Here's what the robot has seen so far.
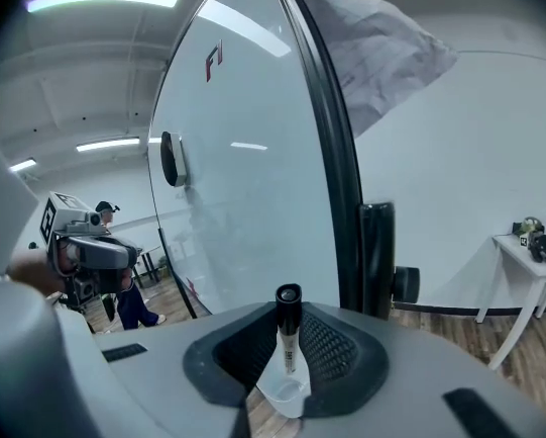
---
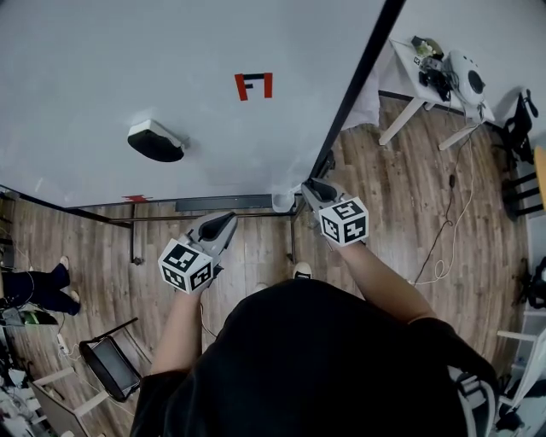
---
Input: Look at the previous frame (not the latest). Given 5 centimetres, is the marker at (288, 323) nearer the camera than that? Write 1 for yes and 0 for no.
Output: 0
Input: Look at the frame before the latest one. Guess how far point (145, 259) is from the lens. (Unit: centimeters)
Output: ~306.3 centimetres.
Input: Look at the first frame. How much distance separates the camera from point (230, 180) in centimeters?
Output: ~18.9 centimetres.
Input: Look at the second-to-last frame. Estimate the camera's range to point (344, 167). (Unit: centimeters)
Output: ~9.0 centimetres.
